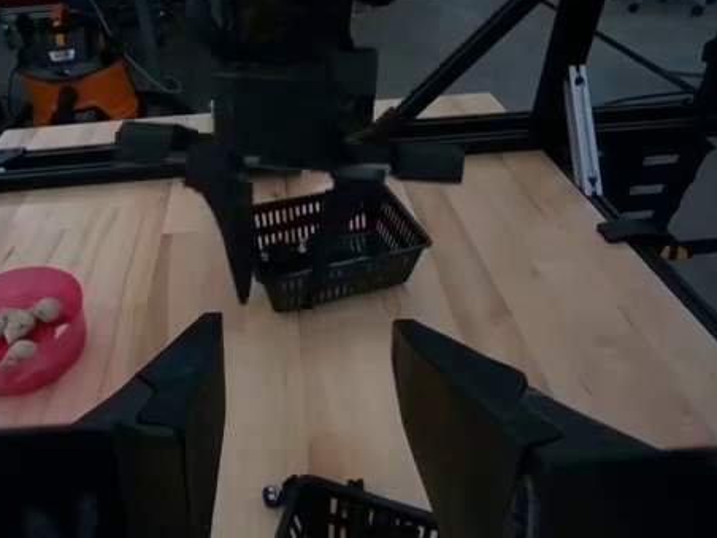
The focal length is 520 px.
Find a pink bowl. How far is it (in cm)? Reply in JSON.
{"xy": [13, 289], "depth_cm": 45.9}
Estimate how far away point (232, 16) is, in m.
0.225
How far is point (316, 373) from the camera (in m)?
0.406
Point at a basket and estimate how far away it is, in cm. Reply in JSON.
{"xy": [330, 511], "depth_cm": 29.8}
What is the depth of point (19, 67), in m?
2.329
